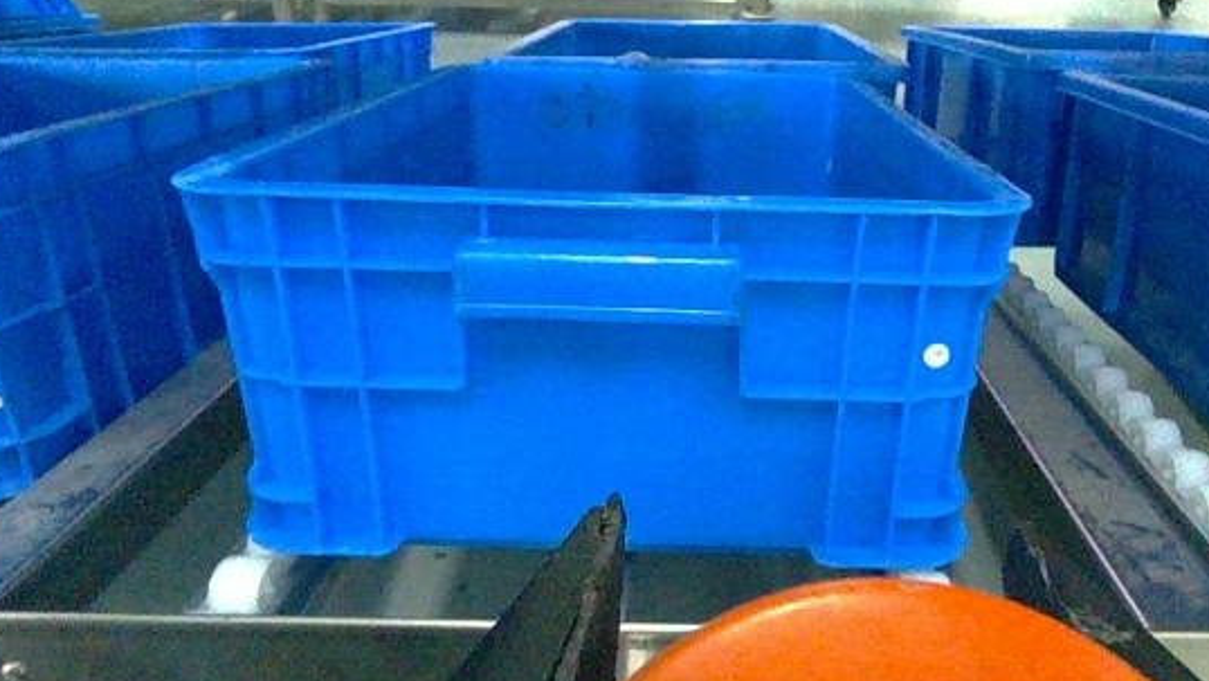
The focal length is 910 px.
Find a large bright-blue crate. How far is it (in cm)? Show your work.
Position in the image: (517, 284)
Edge pixels: (225, 301), (982, 320)
Span in the image = √((982 - 225)² + (320 - 301)²) = 757 px
Real span ≈ 28.8 cm
Distance from the camera = focal length × real span / span in the image = 910 × 28.8 / 757 = 34.6 cm
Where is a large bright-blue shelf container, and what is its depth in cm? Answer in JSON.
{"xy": [983, 84], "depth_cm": 86.4}
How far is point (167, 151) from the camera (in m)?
0.51
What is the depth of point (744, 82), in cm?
71.7
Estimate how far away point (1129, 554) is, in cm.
37.6
